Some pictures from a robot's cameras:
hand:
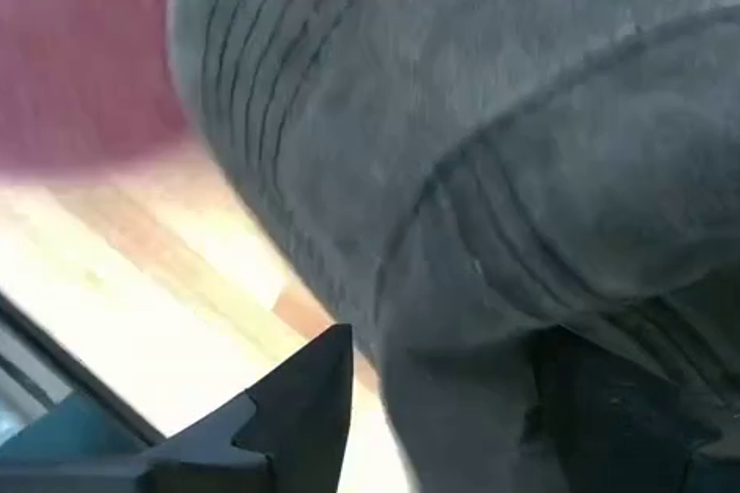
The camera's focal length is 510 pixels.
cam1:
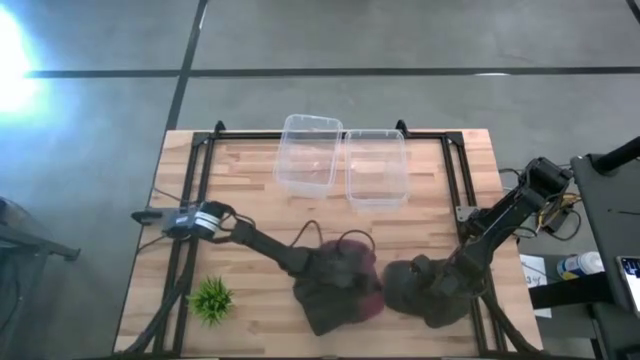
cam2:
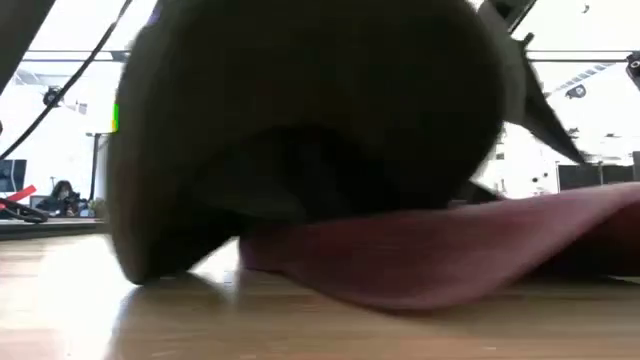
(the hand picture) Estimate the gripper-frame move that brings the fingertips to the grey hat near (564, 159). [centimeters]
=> Estimate: 1.4 centimeters to the right, 4.4 centimeters up and 1.7 centimeters back.
